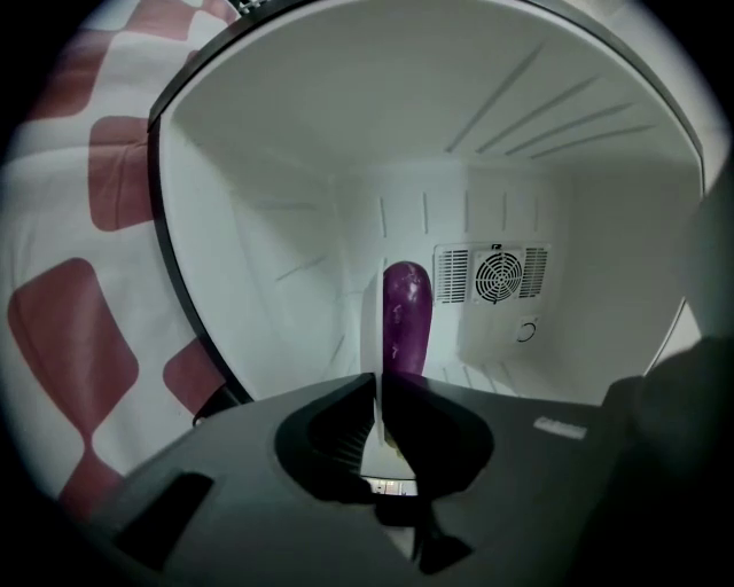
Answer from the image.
Q: Farther one, the round fan grille at column 500, row 275 or the surface at column 288, row 409?
A: the round fan grille at column 500, row 275
Q: How far are the round fan grille at column 500, row 275 and the long purple eggplant at column 407, row 317 from each other?
A: 23.0 cm
Q: Say the depth of the long purple eggplant at column 407, row 317.
A: 11.2 cm
Q: Need depth of the surface at column 377, row 213 from the camera.
A: 23.4 cm
